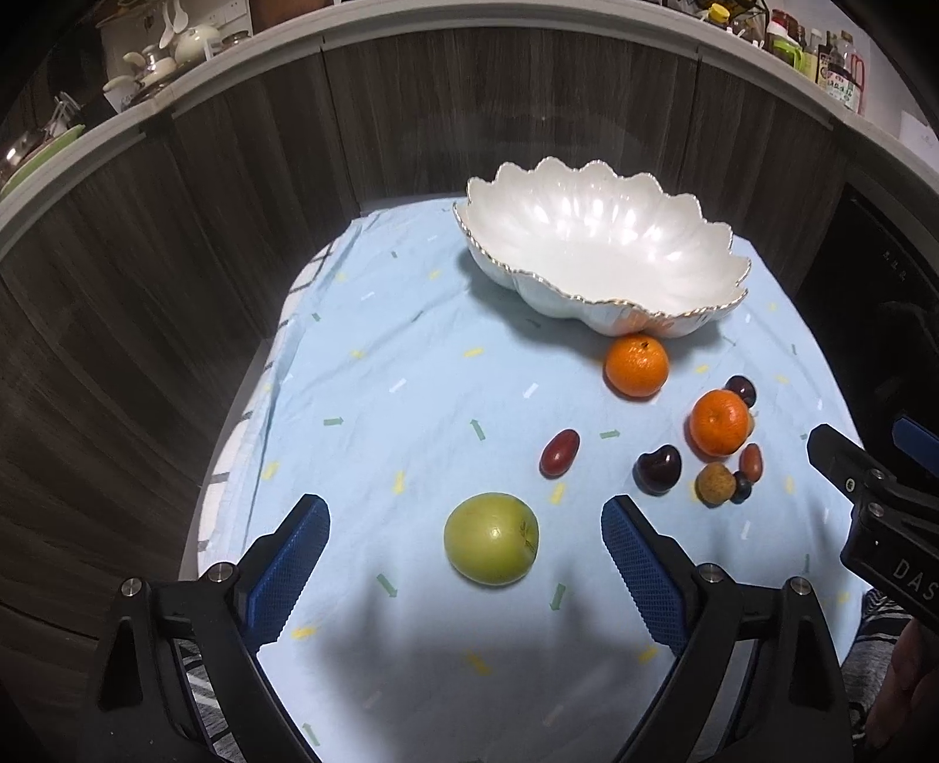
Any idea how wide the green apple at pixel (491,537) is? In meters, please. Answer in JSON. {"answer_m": 0.047}
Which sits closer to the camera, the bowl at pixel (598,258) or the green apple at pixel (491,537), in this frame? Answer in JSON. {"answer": "green apple"}
